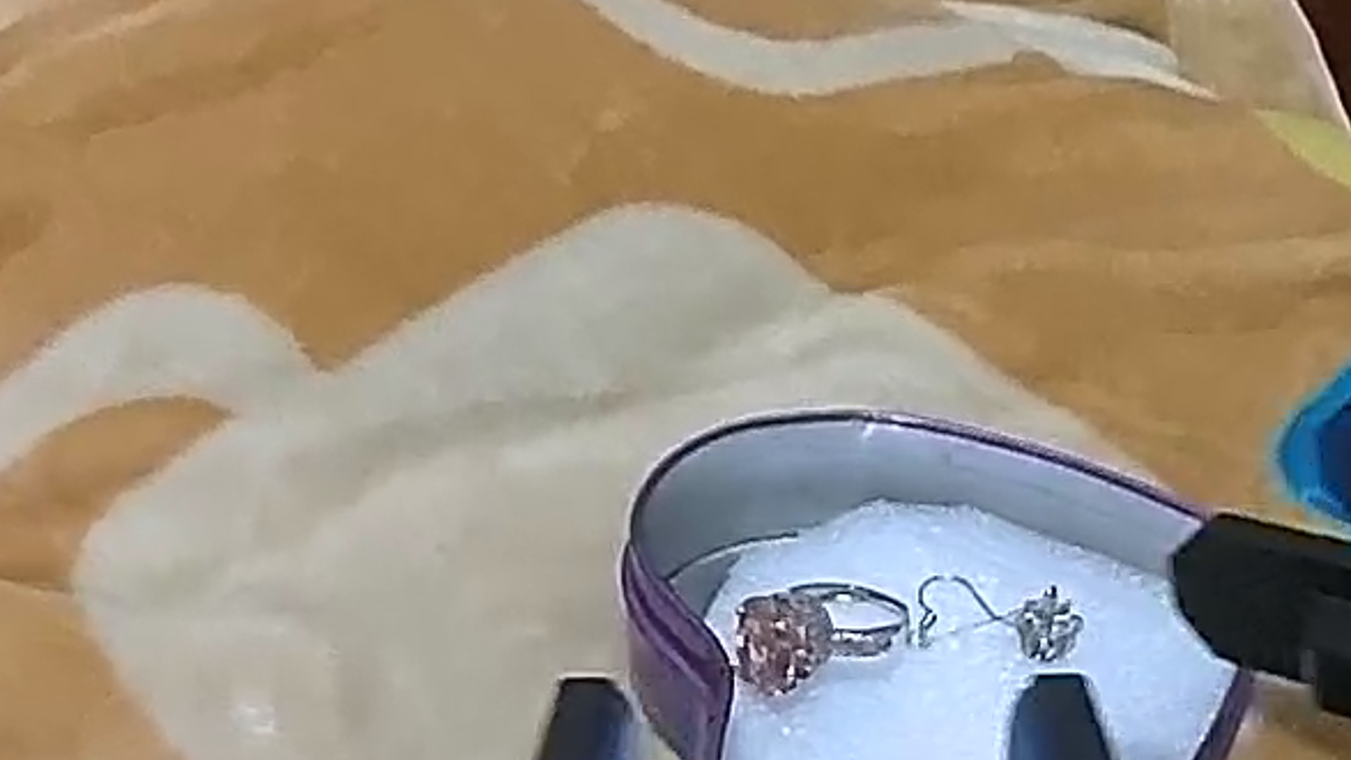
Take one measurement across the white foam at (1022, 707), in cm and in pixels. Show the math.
Real span ≈ 7.3 cm
Opposite edges: (725, 729), (1223, 693)
Span in pixels = √((1223 - 725)² + (729 - 693)²) = 499 px
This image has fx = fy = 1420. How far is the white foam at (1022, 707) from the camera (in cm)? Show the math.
Depth = focal length · real span / span in pixels = 1420 · 7.3 / 499 = 20.8 cm
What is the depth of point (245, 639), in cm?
21.6
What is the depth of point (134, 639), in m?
0.210
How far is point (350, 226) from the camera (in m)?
0.269
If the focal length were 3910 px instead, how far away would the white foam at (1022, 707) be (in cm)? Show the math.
Depth = focal length · real span / span in pixels = 3910 · 7.3 / 499 = 57.2 cm
